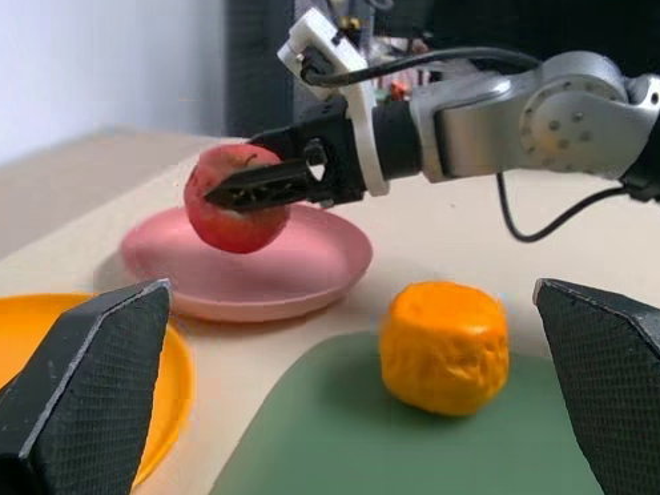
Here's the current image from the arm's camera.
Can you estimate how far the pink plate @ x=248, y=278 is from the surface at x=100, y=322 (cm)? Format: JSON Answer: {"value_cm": 31.3}
